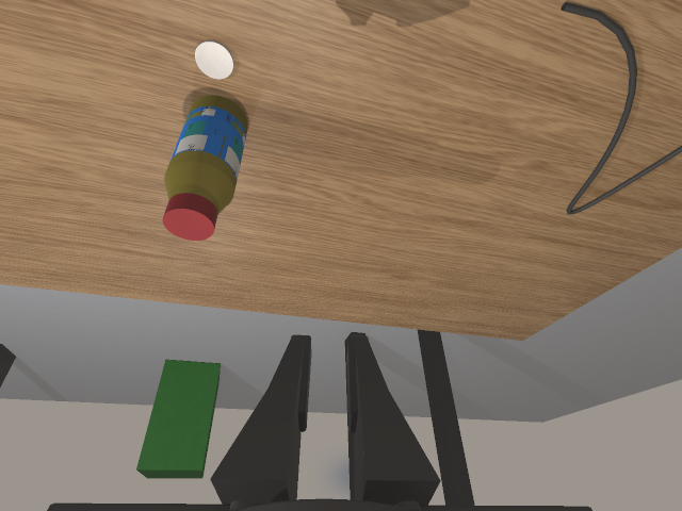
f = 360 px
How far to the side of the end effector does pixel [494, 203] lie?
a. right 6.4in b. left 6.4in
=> a
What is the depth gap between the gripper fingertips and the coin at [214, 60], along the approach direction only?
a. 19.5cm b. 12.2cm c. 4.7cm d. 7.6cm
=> a
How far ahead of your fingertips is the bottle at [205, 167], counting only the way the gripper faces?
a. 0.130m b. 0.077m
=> a
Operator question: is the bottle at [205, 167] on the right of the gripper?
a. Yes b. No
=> b
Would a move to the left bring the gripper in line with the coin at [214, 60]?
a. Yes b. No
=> a
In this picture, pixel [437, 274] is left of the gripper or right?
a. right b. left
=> a
